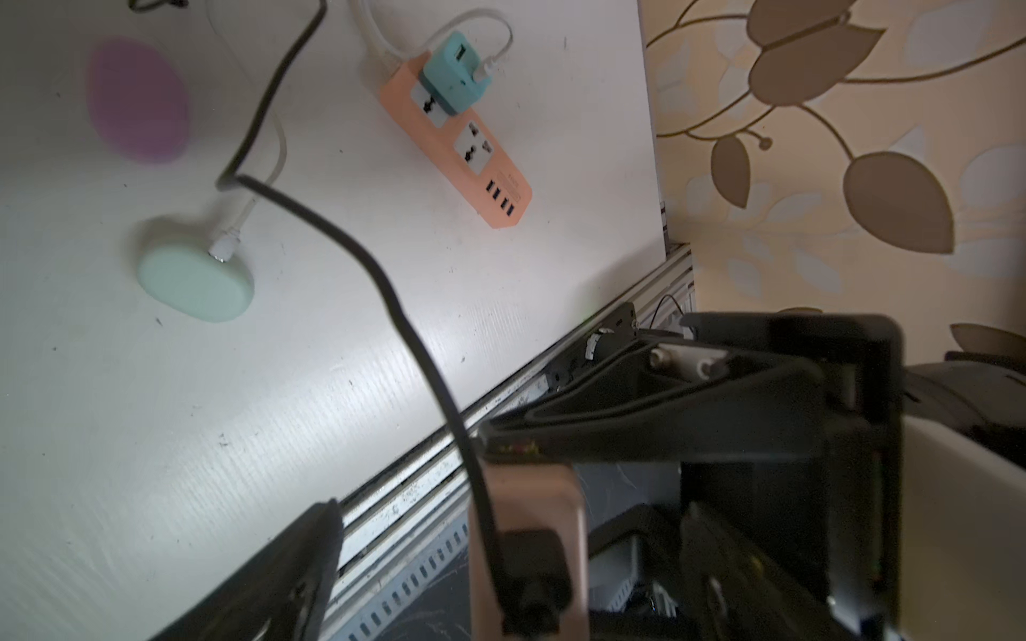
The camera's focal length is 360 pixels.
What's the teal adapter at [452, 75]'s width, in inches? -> 1.9in
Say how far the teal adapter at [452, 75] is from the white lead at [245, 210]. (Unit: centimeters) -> 17.5cm
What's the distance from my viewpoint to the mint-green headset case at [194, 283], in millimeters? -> 220mm
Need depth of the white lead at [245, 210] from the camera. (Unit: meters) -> 0.252m
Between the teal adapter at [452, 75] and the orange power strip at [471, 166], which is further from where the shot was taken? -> The orange power strip
